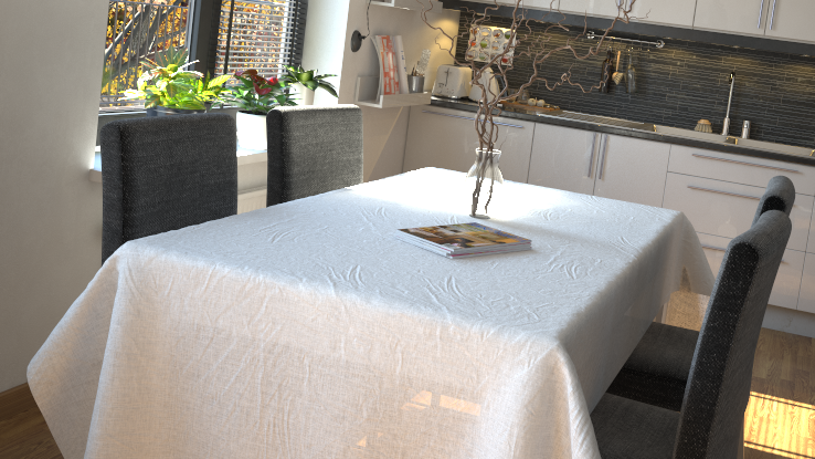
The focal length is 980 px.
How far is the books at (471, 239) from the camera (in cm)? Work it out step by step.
Opposite edges: (396, 232), (530, 248)
Real span ≈ 32.4 cm
Span in pixels = √((530 - 396)² + (248 - 232)²) = 135 px
Distance from the camera = focal length × real span / span in pixels = 980 × 32.4 / 135 = 235.2 cm
